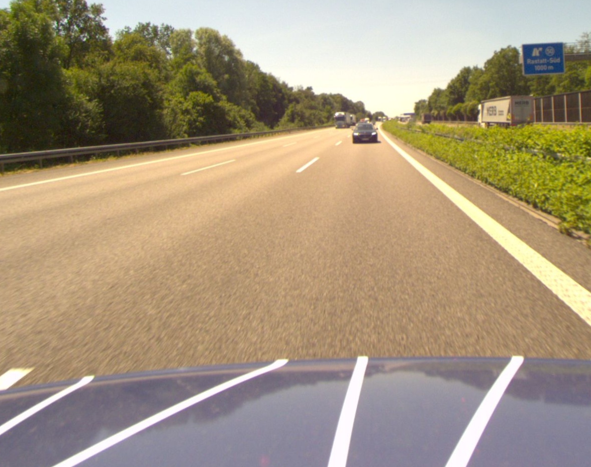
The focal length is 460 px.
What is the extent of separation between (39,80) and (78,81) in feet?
20.8

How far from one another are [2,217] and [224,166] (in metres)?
9.58

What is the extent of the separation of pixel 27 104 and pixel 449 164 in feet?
65.6

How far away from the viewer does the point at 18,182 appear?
54.7ft

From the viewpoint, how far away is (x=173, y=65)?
7407 cm

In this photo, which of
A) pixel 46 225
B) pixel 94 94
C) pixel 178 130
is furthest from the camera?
pixel 178 130

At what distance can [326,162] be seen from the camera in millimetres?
18985

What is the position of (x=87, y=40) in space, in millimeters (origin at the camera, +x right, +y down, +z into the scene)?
(-23870, -22345, 53624)

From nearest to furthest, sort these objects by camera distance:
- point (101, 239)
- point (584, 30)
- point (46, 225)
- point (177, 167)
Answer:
point (101, 239)
point (46, 225)
point (177, 167)
point (584, 30)

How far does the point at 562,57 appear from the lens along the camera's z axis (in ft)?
124

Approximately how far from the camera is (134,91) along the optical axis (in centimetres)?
3169

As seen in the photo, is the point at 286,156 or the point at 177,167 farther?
the point at 286,156

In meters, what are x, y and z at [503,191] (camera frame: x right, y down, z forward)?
(4.46, -0.84, 9.30)

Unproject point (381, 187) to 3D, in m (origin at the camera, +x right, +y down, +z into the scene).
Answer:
(2.19, -1.12, 11.29)

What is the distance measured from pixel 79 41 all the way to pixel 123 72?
28603 mm

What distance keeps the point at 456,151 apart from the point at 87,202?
11.9m

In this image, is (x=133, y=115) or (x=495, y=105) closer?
(x=133, y=115)

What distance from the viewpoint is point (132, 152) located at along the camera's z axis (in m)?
31.4

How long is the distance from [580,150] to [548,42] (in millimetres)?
38407

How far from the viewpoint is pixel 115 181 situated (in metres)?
15.2

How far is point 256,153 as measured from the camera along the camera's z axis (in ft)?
86.5

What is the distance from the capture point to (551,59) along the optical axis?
38.0m

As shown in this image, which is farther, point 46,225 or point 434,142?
point 434,142
